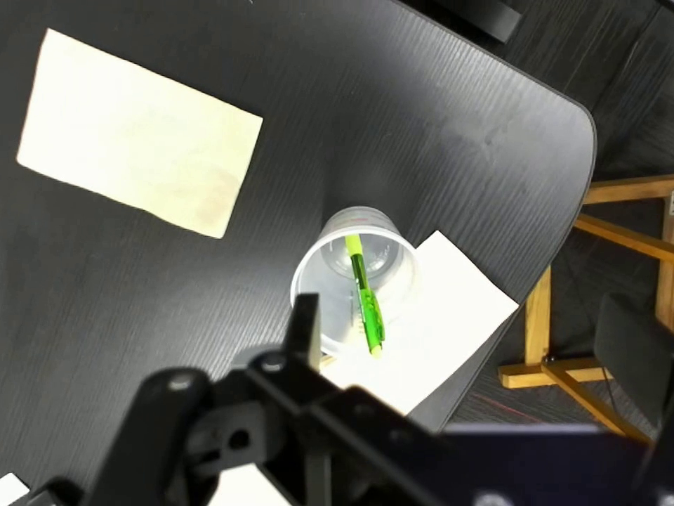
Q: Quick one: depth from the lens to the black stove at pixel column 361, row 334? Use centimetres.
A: There isn't a black stove in this view.
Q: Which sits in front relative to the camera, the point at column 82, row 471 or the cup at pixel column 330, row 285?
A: The cup at pixel column 330, row 285
